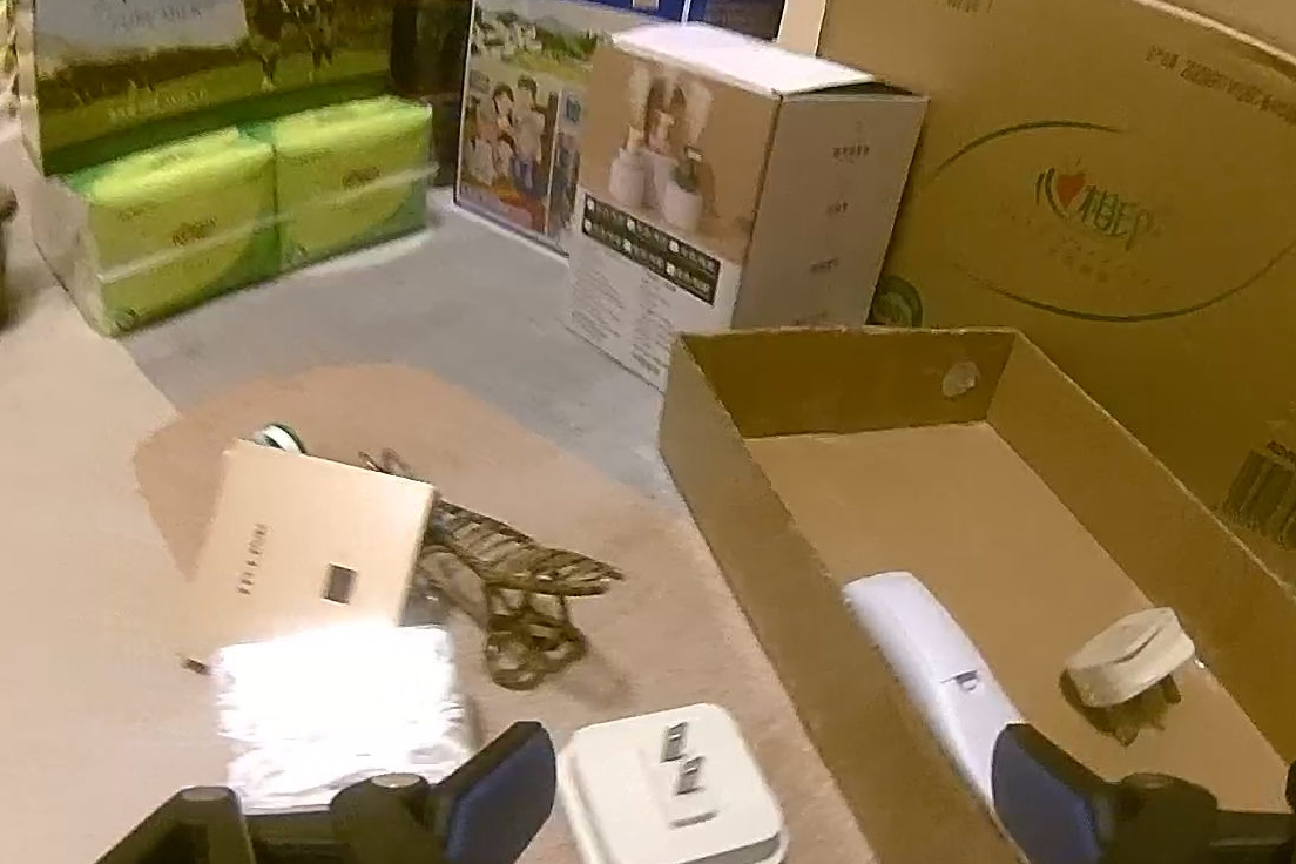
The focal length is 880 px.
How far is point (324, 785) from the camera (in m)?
0.228
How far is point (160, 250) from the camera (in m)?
0.412
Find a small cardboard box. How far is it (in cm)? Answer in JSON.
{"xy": [743, 169], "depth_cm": 38.5}
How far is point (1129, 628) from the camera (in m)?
0.346
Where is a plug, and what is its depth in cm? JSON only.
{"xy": [672, 810], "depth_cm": 24.6}
